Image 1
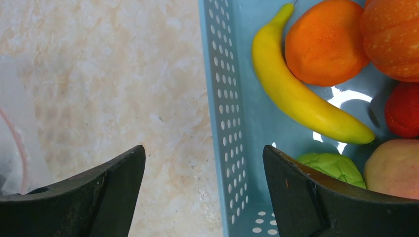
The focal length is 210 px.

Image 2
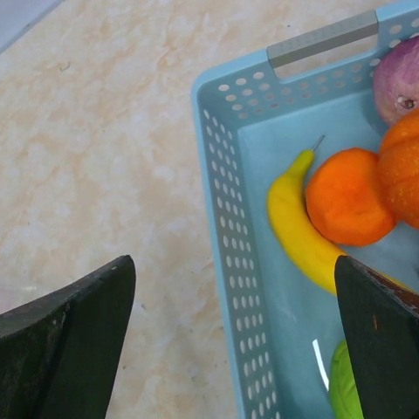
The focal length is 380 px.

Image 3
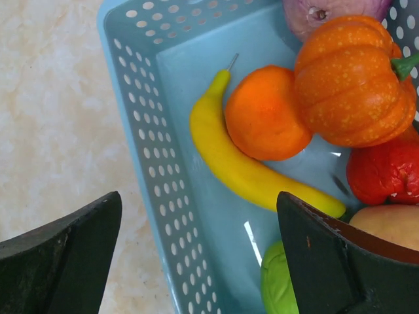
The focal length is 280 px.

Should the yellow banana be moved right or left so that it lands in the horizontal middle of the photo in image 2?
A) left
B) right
A
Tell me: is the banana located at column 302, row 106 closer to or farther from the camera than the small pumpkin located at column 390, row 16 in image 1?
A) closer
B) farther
B
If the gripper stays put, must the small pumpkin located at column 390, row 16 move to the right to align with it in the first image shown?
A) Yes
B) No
B
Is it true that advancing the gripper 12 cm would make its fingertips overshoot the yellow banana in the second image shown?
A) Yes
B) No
A
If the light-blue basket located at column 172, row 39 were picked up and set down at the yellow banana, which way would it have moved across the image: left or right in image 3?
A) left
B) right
B
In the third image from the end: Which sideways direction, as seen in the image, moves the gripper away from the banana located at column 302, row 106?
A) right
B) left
B
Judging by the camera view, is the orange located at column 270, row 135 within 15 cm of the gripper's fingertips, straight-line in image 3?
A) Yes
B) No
A
